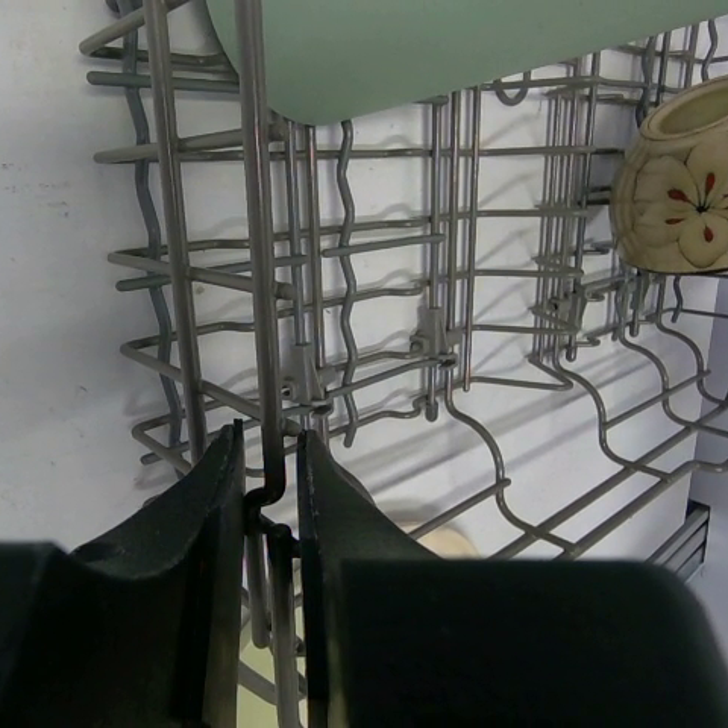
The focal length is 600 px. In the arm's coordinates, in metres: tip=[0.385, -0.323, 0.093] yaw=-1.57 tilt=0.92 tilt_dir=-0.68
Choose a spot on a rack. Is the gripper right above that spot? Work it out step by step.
Rack: pixel (654, 311)
Going straight down, the gripper lands at: (145, 381)
Error right in the image ≈ 0.402 m
Error up in the image ≈ -0.001 m
Image right, in the arm's axes = (cos(yaw), sin(yaw)) = (cos(-1.57), sin(-1.57)) = (0.001, -1.000)
Image up, in the arm's axes = (-sin(yaw), cos(yaw)) = (1.000, 0.001)
Move = error right × image right + error up × image up = 0.402 × (0.001, -1.000) + (-0.001) × (1.000, 0.001) = (-0.001, -0.402) m
New position = tip + move = (0.385, -0.323) + (-0.001, -0.402) = (0.384, -0.725) m
Length of the move = √((-0.001)² + (-0.402)²) = 0.402 m
Lined up (within 0.02 m)? 0.402 ≥ 0.02, so no
